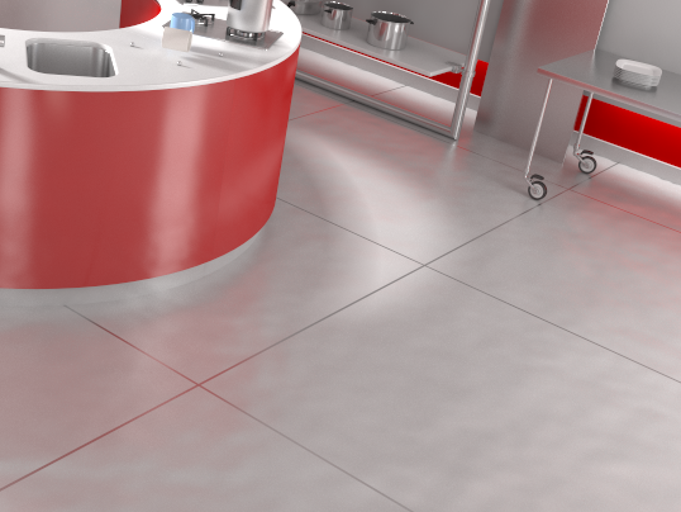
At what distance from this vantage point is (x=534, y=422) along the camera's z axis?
13.2 feet

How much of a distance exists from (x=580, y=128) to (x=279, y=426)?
10.8 feet

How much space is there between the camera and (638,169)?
21.8ft

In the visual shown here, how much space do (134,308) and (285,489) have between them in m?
1.14

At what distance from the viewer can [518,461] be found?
3786mm

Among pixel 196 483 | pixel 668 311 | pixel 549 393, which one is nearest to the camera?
pixel 196 483

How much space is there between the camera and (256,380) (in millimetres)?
3946

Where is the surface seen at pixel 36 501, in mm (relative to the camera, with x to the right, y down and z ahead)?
(-876, 705, 3182)

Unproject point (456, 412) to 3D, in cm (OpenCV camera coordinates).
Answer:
(41, 55, 399)

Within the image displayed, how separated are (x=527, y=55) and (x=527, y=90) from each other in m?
0.20

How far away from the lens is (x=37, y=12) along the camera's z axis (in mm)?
6395

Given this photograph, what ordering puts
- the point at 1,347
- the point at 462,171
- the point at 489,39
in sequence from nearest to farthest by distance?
the point at 1,347
the point at 462,171
the point at 489,39

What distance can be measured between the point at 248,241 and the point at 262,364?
3.07 feet

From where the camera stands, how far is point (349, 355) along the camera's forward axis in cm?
421

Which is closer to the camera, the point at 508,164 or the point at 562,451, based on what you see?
the point at 562,451

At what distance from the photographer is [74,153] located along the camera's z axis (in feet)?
12.7

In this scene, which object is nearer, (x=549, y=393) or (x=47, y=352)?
(x=47, y=352)

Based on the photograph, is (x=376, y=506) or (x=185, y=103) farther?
(x=185, y=103)

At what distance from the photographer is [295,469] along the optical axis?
3532mm

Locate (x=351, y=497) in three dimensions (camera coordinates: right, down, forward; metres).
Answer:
(0.03, 0.74, 3.46)

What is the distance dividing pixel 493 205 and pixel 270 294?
66.4 inches

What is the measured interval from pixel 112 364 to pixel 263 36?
1567 millimetres

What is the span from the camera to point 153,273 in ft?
14.1
